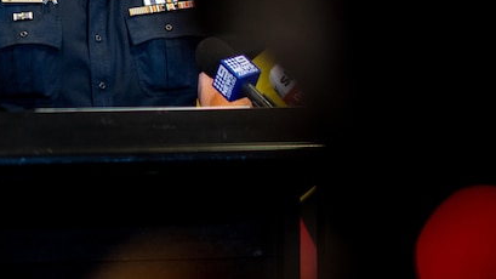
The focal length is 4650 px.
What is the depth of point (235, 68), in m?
7.165
